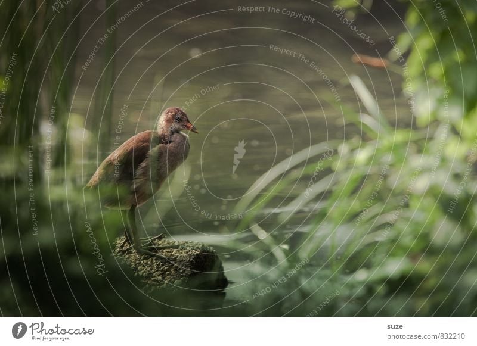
Question: Does the brown bird at (142, 171) measure less than 15 cm from side to side?
Answer: yep

Question: How long do you think the rock in water at (178, 267) is?
Answer: about 17.7 cm

Question: How far away from the viewer does the brown bird at (142, 171) sit?
Answer: about 111.3 cm

